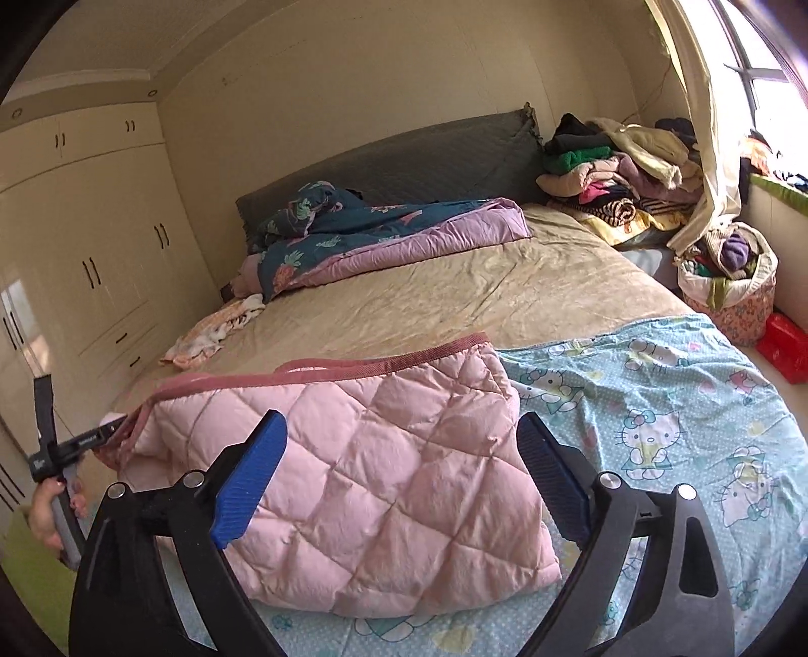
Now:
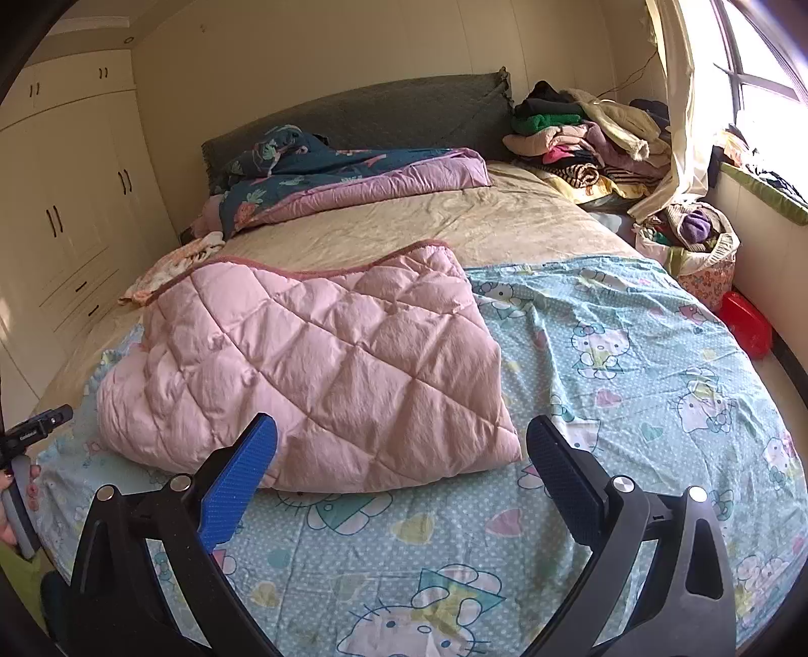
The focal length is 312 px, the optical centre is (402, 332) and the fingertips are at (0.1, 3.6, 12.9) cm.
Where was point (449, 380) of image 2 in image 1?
[488, 541]
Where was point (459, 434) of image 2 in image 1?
[500, 583]
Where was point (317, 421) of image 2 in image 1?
[361, 582]
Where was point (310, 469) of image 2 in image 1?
[360, 610]
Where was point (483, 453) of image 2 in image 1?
[522, 589]
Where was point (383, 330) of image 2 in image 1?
[417, 490]
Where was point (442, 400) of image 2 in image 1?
[482, 557]
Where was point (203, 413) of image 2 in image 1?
[250, 565]
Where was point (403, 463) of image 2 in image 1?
[447, 606]
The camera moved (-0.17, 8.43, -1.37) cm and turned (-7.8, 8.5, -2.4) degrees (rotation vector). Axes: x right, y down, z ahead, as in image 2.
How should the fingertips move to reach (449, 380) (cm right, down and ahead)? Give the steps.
In image 1: (488, 541)
Lens distortion: too large to triangulate
Depth by eye ≈ 24.1 cm
Right of the camera = (x - centre x) · depth / focal length = (449 - 402) · 24.1 / 312 = 3.6 cm
Down from the camera = (y - centre y) · depth / focal length = (380 - 332) · 24.1 / 312 = 3.7 cm
Offset = (right, down, depth) - fingertips = (3.6, 3.7, 24.1) - (0.1, 3.6, 12.9) = (3.5, 0.1, 11.2) cm
Between the fingers? no
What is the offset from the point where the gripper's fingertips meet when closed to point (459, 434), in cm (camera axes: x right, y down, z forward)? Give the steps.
In image 1: (500, 583)
Lens distortion: too large to triangulate
Depth by eye ≈ 22.7 cm
Right of the camera ≈ 4.4 cm
Down from the camera ≈ 7.8 cm
Offset = (right, down, depth) - fingertips = (4.4, 7.8, 22.7) - (0.1, 3.6, 12.9) = (4.3, 4.2, 9.8) cm
Between the fingers? no
